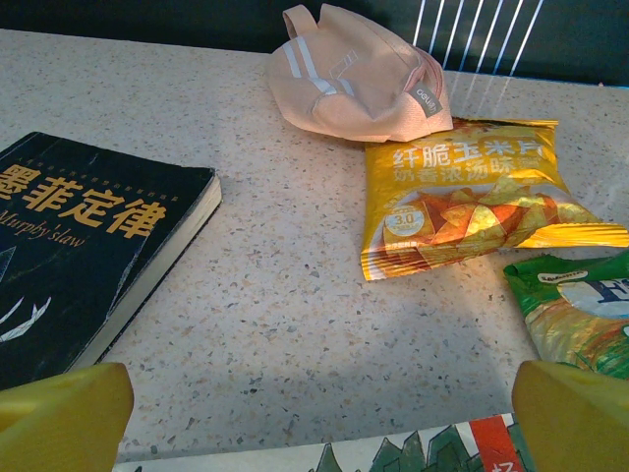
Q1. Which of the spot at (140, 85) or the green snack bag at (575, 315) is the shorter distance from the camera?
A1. green snack bag at (575, 315)

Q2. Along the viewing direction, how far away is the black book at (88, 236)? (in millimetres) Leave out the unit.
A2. 195

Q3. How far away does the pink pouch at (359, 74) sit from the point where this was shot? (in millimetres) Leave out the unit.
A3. 285

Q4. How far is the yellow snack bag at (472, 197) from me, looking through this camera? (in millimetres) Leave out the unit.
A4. 214

